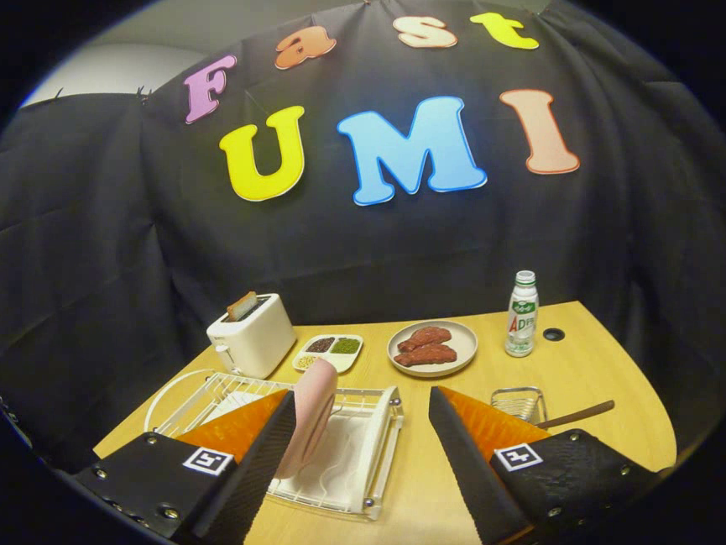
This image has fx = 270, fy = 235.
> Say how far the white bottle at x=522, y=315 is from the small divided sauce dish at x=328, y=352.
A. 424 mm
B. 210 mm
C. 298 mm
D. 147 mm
A. 424 mm
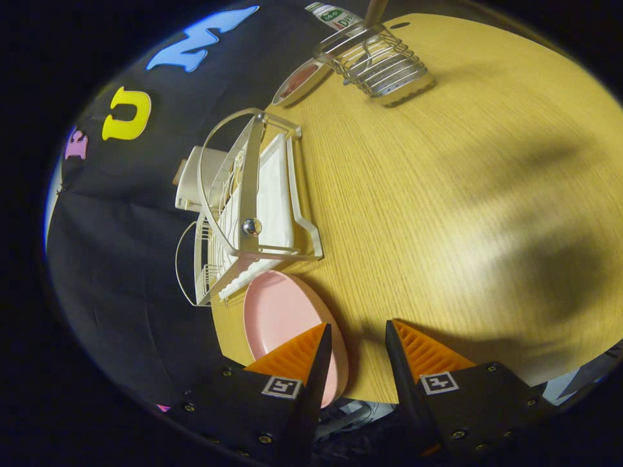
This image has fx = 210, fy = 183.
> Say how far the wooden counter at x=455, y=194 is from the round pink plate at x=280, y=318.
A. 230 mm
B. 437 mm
A. 230 mm
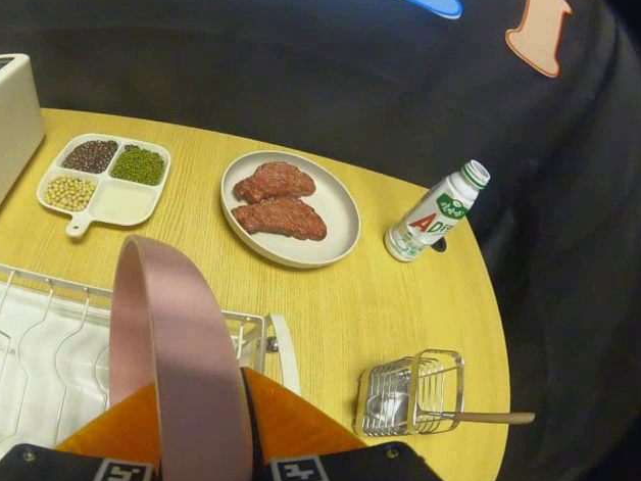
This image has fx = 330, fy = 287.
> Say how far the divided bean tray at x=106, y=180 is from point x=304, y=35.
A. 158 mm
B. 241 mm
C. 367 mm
C. 367 mm
